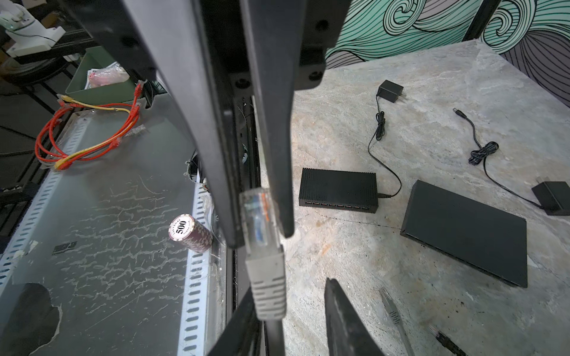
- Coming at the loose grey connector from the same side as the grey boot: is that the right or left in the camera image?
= left
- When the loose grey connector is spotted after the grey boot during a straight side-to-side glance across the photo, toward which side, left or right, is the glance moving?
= right
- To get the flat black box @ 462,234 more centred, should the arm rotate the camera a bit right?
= yes
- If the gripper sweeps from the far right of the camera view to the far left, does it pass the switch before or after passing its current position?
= before
